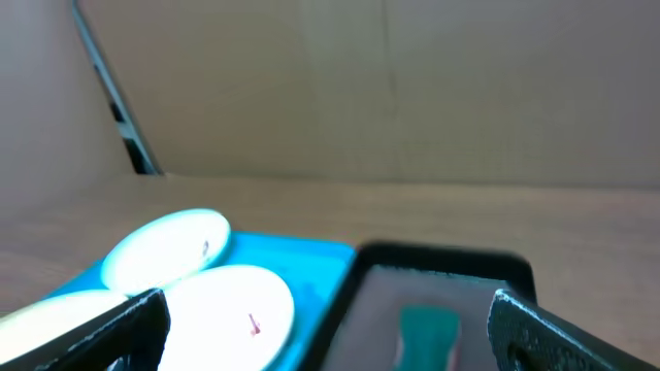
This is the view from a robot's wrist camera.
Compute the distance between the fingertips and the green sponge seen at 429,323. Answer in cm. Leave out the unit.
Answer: 24.4
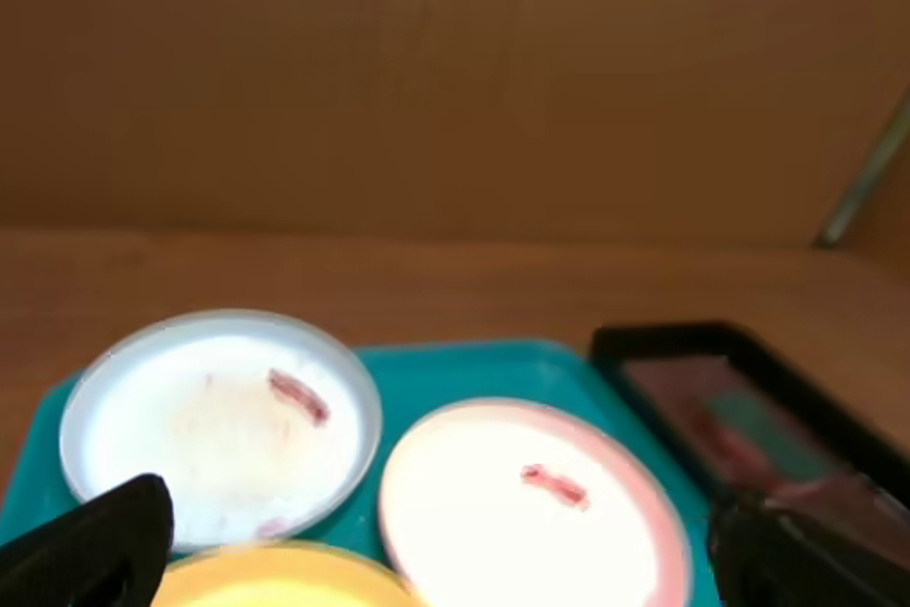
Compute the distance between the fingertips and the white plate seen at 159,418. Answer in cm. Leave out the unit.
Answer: 30.9
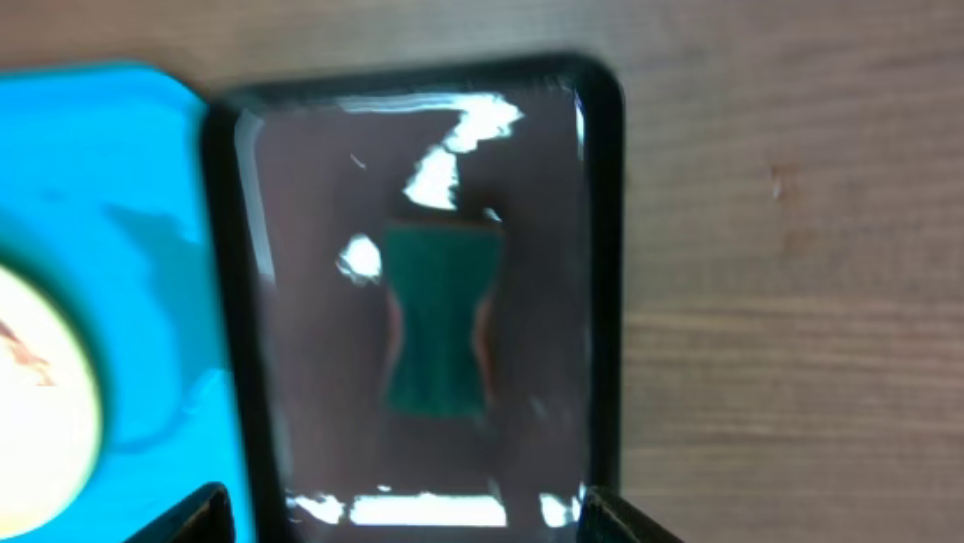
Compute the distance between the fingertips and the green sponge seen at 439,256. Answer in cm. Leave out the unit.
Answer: 20.8
